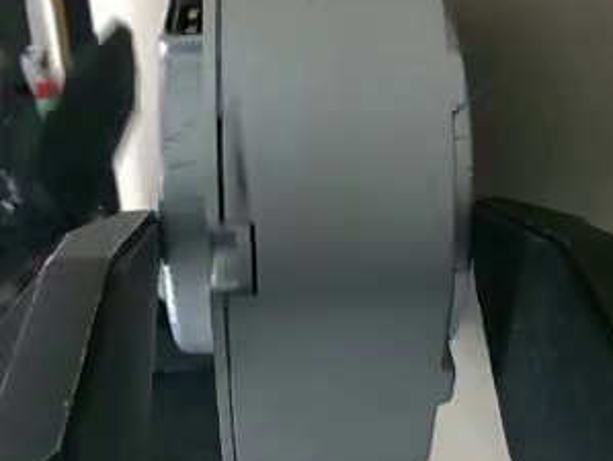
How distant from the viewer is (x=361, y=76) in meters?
0.087

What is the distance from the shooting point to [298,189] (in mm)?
86

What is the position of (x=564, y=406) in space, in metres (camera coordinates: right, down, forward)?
(0.024, 0.016, 0.082)

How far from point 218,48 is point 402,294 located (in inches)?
1.33

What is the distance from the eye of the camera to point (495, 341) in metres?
0.100

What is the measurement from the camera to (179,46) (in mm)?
97

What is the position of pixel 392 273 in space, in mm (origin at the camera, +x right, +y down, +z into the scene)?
(9, 4, 89)

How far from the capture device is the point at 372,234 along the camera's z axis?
0.286ft

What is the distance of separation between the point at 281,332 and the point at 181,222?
18 millimetres

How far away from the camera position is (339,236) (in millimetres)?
87

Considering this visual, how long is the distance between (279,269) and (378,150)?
1.7 cm

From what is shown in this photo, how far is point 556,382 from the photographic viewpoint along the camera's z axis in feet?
0.272

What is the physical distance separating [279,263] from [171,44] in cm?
3.1

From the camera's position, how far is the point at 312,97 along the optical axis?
86 mm

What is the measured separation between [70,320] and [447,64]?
1.86 inches

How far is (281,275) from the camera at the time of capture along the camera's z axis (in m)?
0.089

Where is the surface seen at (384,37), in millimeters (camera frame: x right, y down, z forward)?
(8, -21, 88)
